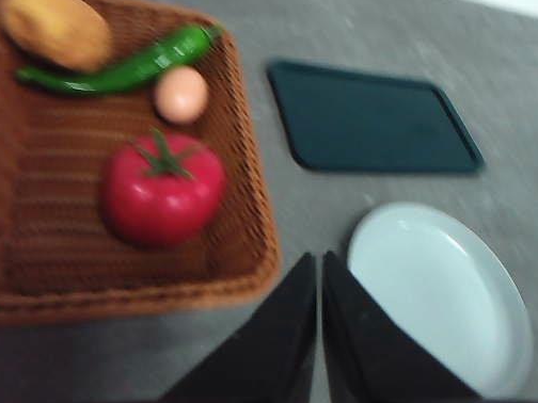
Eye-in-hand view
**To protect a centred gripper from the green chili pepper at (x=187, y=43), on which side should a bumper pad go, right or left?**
left

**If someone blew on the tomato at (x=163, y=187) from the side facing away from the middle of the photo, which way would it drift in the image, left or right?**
right

